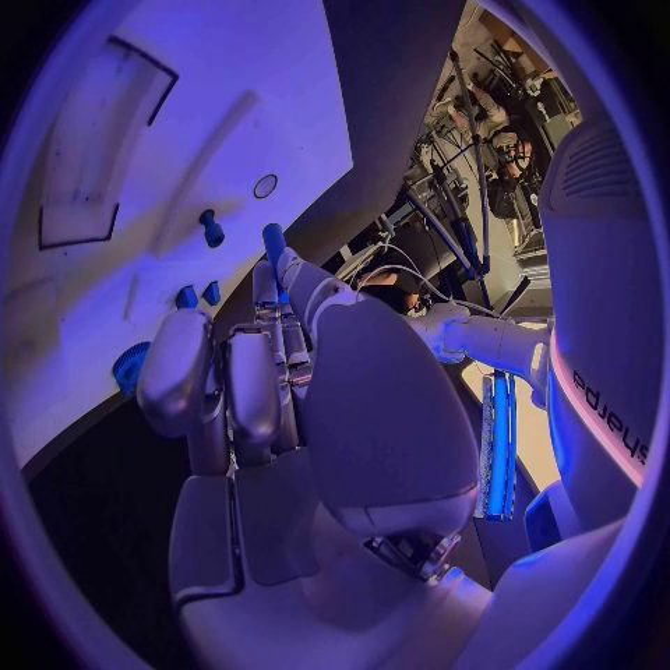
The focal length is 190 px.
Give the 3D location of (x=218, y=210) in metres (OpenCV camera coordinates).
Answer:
(-0.084, -0.075, 0.115)

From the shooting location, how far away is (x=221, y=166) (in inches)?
3.46

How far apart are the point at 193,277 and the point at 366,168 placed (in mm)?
256

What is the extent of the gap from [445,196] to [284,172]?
0.661 meters

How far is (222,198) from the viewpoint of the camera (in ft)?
0.362

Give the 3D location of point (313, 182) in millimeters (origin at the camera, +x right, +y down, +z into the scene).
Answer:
(-18, -136, 183)

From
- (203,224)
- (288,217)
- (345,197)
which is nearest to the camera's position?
(203,224)

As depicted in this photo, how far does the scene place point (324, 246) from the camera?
0.465 m

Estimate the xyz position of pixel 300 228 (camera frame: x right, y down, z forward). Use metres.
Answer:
(-0.046, -0.134, 0.275)

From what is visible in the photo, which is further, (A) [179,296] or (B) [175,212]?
(A) [179,296]

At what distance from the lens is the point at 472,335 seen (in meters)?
0.354

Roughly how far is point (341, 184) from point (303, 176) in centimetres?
9.4

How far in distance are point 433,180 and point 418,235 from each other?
86.1 centimetres

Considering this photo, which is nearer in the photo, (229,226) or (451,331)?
(229,226)

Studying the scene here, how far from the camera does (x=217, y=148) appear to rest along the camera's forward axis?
0.076m

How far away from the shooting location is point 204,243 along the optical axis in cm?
13.3

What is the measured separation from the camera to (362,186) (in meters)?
0.285

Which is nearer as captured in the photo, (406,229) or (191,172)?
(191,172)

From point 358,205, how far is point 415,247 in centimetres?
129.4

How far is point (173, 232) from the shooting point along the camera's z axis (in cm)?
9.7

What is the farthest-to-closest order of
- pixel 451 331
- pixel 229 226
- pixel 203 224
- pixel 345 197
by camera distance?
1. pixel 451 331
2. pixel 345 197
3. pixel 229 226
4. pixel 203 224

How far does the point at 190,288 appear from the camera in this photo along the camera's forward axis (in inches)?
6.21

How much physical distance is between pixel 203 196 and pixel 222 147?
0.100ft
